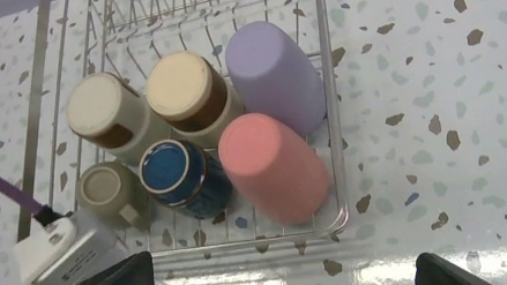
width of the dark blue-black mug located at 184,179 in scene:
0.06 metres
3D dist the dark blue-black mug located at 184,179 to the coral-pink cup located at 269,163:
0.09 metres
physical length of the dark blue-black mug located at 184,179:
0.09 metres
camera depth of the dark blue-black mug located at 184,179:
0.39 metres
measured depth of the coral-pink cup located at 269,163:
0.34 metres
